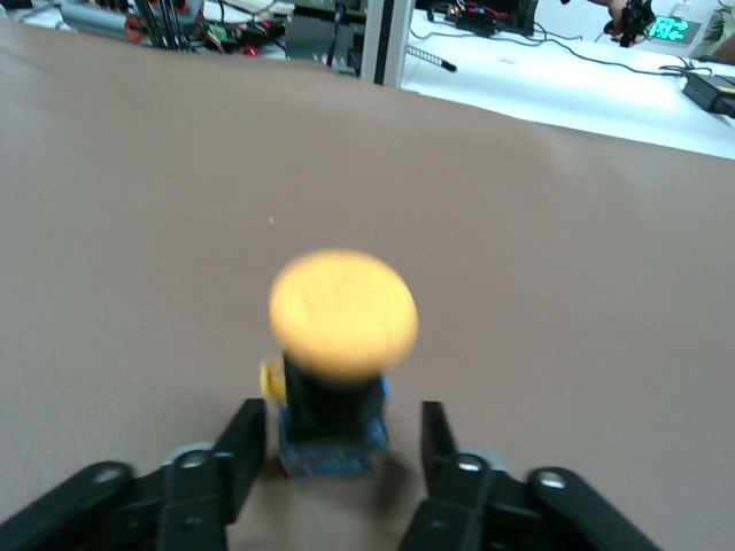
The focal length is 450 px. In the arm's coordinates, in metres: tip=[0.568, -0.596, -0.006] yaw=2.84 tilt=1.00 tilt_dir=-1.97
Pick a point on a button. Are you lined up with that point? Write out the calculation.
Button: pixel (341, 356)
Going straight down, the gripper lands at: (343, 448)
Offset right in the picture ≈ -0.005 m
Offset up in the picture ≈ -0.014 m, ignoring height (the point only appears above the landing spot because of the viewpoint)
Picture right, in the arm's axes = (cos(yaw), sin(yaw)) = (cos(2.84), sin(2.84)) = (-0.955, 0.297)
Picture up, in the arm's axes = (-sin(yaw), cos(yaw)) = (-0.297, -0.955)
Move = offset right * picture right + offset up * picture up = -0.005 * (-0.955, 0.297) + (-0.014) * (-0.297, -0.955) = (0.009, 0.012) m
Goal = tip + move = (0.568, -0.596) + (0.009, 0.012) = (0.577, -0.584) m
Distance to move = sqrt(0.009^2 + 0.012^2) = 0.015 m
Lined up (within 0.02 m)? 0.015 < 0.02, so yes
